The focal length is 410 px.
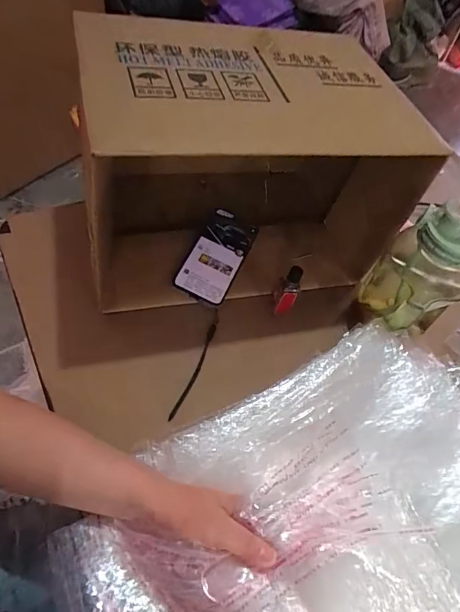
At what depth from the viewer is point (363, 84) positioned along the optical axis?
1.680 ft

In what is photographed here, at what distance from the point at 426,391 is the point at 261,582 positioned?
11.20 inches

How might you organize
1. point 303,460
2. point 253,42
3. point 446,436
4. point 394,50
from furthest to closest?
point 394,50 → point 253,42 → point 446,436 → point 303,460

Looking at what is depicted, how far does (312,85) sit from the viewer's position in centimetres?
49.3

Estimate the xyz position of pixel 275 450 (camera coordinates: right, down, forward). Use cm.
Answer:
(4.7, 15.1, 43.2)

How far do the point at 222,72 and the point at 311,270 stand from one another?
31.3cm

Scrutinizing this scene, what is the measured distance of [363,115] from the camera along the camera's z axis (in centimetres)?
53.9

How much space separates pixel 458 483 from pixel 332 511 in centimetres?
18.3

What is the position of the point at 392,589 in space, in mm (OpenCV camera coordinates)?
(132, 230, 335)

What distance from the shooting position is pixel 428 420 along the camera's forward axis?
0.475 metres

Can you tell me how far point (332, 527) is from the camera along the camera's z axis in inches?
13.67

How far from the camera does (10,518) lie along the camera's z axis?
1.631 ft

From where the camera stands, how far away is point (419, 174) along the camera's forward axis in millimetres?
487

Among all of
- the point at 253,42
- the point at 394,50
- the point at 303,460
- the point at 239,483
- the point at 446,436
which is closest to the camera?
the point at 303,460

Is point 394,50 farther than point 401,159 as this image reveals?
Yes

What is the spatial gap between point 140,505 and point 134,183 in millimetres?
506

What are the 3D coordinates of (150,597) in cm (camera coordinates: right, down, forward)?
(-7.1, 26.1, 37.0)

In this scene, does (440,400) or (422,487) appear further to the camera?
(440,400)

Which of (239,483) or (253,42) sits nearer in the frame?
(239,483)

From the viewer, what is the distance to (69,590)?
374mm

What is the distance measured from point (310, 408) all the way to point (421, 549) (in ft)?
0.522

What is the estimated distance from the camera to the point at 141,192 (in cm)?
70.1

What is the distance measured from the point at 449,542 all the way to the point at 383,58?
8.544ft
